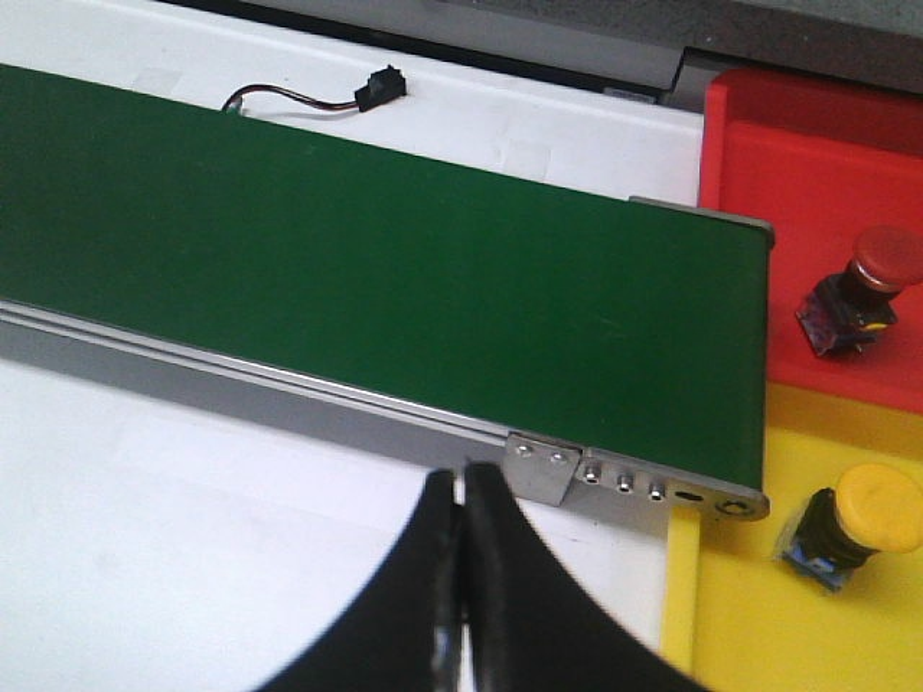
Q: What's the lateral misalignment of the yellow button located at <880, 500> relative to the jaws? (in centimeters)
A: 17.0 centimeters to the right.
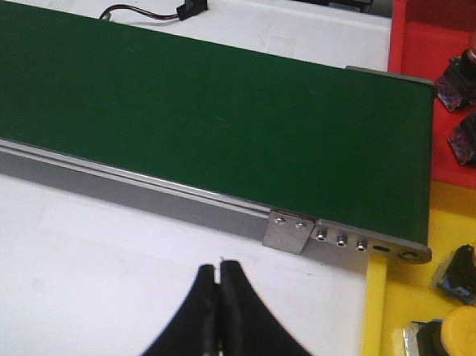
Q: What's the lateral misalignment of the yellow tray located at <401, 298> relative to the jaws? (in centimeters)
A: 14.7 centimeters to the right.
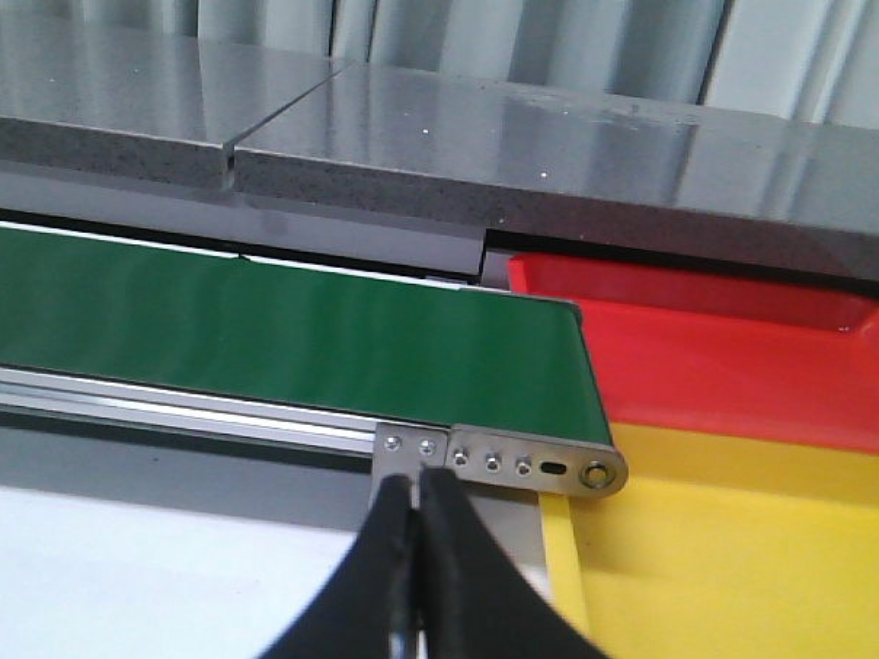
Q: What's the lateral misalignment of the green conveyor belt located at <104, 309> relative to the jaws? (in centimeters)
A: 16.8 centimeters to the left.
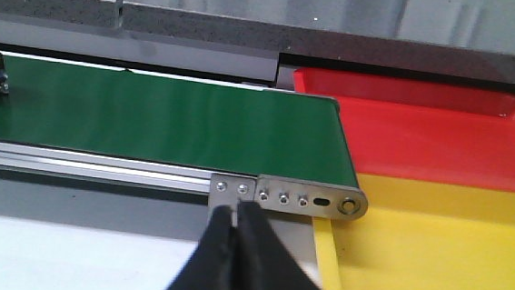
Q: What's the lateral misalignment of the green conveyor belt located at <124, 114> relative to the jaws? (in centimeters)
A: 9.6 centimeters to the left.
